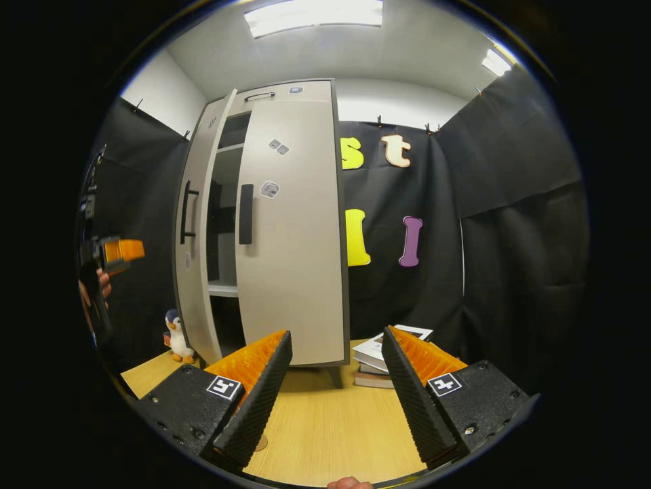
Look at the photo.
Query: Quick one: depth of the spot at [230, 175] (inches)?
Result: Around 29.8 in.
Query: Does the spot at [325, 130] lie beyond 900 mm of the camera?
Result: No.
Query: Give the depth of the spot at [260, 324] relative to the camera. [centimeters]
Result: Depth: 37.8 cm.
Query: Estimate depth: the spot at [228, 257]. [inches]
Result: I'd say 34.9 in.
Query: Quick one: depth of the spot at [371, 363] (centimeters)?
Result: I'd say 43.9 cm.
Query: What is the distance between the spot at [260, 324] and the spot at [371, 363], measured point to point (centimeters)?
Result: Straight line: 30.9 cm.
